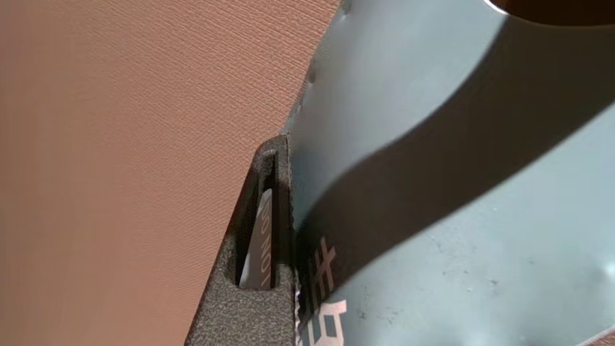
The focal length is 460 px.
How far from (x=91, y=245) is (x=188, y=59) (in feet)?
0.607

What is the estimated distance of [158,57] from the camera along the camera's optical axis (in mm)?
194

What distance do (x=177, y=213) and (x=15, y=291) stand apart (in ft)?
1.107

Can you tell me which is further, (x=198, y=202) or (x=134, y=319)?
(x=134, y=319)

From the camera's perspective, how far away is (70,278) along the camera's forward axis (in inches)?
13.83

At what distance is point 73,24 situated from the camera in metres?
0.217

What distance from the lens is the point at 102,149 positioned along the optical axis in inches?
9.77

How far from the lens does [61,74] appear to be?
24.1 centimetres

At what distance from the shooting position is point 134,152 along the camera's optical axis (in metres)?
0.233

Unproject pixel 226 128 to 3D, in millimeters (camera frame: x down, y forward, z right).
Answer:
(-19, 191, -34)

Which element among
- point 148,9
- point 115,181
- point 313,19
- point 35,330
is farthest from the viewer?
point 35,330

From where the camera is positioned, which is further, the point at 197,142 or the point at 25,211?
the point at 25,211

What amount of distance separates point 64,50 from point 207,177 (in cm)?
10.7

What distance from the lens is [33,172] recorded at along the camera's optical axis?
1.018ft

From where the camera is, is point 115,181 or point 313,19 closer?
point 313,19

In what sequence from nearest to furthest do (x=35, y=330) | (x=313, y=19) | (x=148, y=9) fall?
(x=313, y=19)
(x=148, y=9)
(x=35, y=330)

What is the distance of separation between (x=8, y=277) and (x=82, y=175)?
0.260m

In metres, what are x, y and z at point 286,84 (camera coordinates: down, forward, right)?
(-0.032, 0.165, -0.008)

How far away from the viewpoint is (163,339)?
1.005ft

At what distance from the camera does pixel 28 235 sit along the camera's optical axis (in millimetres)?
364

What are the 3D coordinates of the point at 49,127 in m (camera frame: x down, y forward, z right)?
(-0.029, 0.271, -0.161)

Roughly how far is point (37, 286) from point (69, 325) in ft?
0.160

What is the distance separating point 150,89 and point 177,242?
8.6cm
